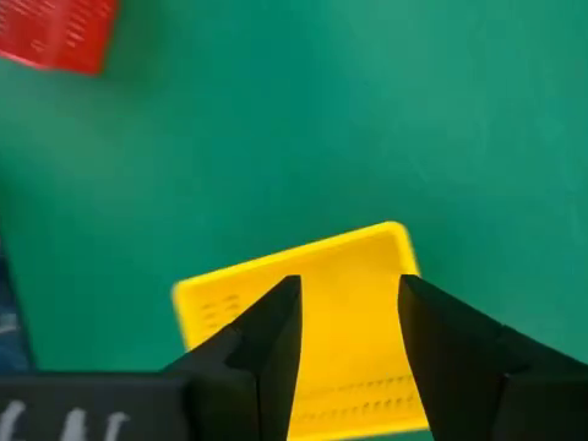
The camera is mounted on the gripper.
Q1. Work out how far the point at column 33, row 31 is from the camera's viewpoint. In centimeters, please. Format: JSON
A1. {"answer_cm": 38.3}

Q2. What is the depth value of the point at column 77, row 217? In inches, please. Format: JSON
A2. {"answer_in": 14.6}

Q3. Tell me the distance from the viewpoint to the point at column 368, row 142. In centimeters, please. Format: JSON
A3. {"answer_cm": 27.4}

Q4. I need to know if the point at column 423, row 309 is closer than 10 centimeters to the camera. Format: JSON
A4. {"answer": true}

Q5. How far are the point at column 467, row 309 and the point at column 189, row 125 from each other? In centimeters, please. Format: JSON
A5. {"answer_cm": 29.0}

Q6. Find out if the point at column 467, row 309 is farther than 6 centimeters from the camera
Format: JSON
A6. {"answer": true}

